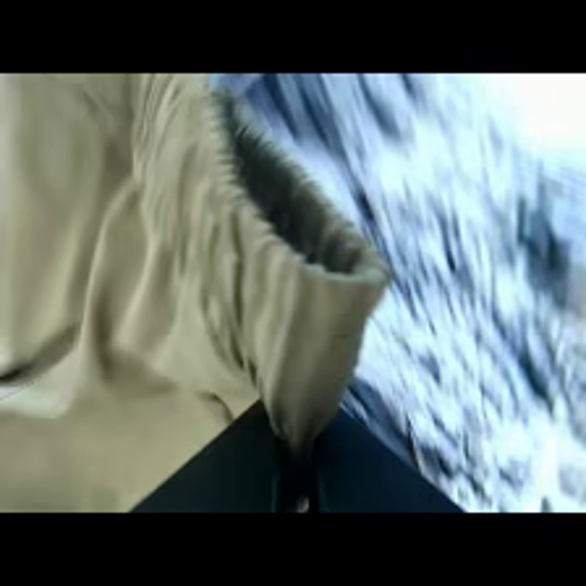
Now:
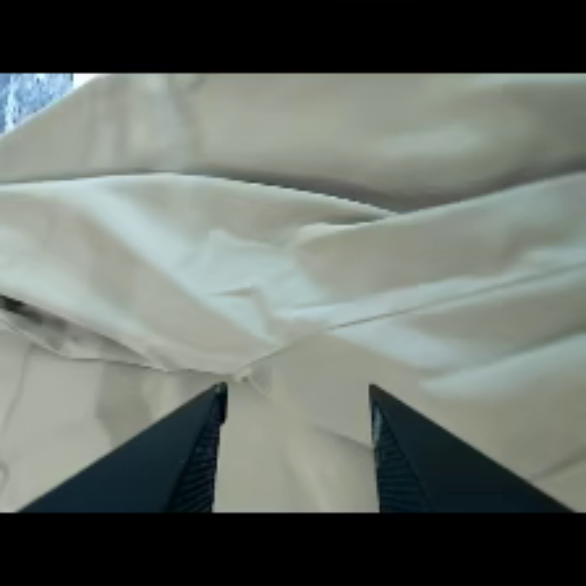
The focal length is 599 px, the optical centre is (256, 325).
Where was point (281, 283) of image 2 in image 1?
out of view
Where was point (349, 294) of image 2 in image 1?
out of view
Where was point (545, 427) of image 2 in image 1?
out of view
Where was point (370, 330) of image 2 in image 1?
out of view
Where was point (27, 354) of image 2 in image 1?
out of view
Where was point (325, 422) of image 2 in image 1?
out of view
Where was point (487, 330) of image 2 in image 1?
out of view
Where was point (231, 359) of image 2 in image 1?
out of view
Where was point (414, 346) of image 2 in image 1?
out of view
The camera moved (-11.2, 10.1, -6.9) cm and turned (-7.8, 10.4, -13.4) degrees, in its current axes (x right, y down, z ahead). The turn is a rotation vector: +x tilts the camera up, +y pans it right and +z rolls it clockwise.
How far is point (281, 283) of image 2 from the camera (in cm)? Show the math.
Same point in image 1: out of view, so can't triangulate
Depth by eye ≈ 36.1 cm
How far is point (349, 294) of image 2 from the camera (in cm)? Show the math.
Same point in image 1: out of view, so can't triangulate
Depth by eye ≈ 33.8 cm
